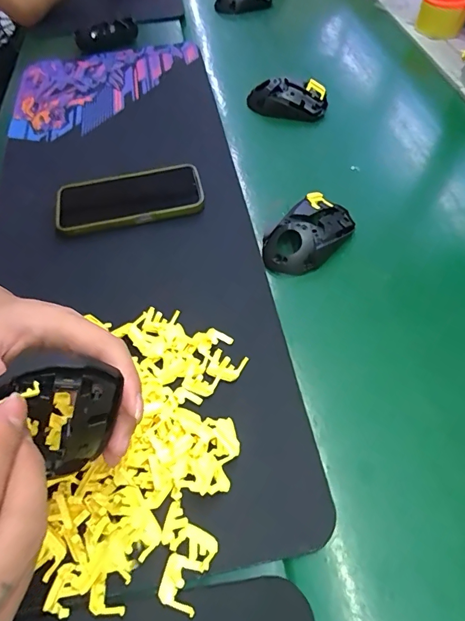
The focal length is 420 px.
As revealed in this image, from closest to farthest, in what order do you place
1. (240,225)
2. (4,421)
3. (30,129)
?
(4,421) → (240,225) → (30,129)

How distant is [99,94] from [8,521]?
2.147ft

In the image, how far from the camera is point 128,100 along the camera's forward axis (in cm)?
63.2

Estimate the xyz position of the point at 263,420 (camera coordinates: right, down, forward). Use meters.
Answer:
(0.025, 0.089, 0.342)

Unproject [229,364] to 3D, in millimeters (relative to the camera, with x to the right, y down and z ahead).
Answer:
(-2, 46, 362)

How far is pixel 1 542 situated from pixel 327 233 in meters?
0.38

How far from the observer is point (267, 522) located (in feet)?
0.98

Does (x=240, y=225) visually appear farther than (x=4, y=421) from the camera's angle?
Yes

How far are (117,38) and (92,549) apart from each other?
796 millimetres

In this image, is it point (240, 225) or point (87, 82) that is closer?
point (240, 225)

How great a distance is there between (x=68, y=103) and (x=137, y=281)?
0.36m

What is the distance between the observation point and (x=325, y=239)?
0.44 meters

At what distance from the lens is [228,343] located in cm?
38.1

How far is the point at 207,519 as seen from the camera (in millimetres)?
298

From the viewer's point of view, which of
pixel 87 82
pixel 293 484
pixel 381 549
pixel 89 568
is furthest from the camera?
pixel 87 82

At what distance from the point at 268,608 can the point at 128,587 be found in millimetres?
92

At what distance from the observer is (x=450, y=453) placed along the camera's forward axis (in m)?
0.43

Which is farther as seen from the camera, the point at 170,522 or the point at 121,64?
the point at 121,64

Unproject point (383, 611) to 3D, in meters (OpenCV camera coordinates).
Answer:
(0.115, 0.229, 0.321)

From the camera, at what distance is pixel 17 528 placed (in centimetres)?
15.4

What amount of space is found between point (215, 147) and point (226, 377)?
325 millimetres

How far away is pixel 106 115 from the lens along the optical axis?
0.62m

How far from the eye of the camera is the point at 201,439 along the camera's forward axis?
1.040 ft
